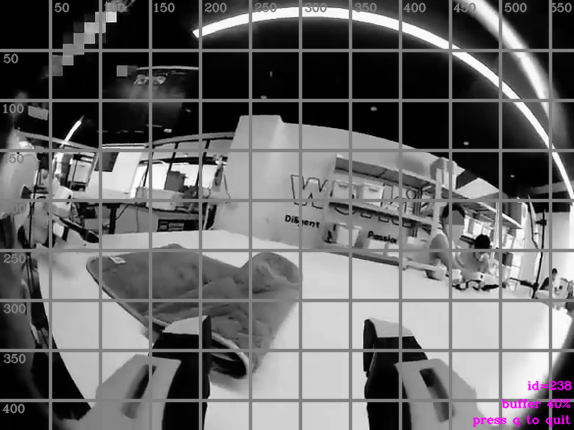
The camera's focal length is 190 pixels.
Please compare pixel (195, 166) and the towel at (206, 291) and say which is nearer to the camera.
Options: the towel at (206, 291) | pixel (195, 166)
the towel at (206, 291)
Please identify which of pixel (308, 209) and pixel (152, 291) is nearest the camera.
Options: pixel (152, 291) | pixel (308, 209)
pixel (152, 291)
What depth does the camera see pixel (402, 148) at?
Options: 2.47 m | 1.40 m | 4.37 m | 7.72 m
2.47 m
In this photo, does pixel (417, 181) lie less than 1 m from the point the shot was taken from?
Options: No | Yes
No
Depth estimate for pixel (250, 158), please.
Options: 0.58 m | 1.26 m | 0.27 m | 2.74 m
2.74 m
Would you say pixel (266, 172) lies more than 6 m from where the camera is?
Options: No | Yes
No
